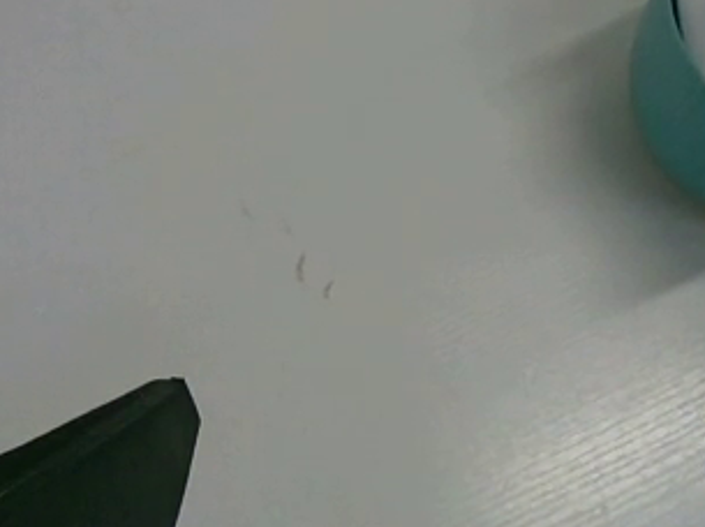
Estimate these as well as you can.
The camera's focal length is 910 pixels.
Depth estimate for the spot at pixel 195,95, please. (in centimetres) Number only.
46.5
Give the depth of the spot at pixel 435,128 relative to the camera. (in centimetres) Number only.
45.5
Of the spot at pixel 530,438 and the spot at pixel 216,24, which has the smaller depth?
spot at pixel 530,438
